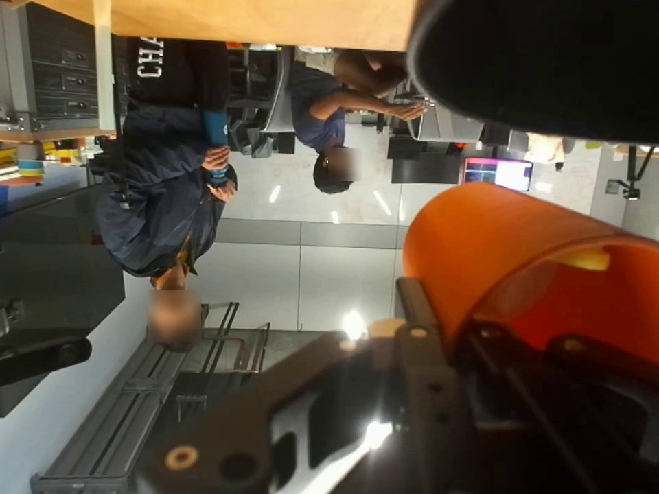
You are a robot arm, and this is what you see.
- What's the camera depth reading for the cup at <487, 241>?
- 0.14m
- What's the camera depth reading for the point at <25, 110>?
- 1.59m
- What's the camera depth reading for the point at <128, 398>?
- 3.77m
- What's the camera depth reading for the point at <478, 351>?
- 0.12m
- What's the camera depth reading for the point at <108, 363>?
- 3.78m
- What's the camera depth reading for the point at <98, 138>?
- 2.20m
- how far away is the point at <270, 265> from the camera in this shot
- 5.14m
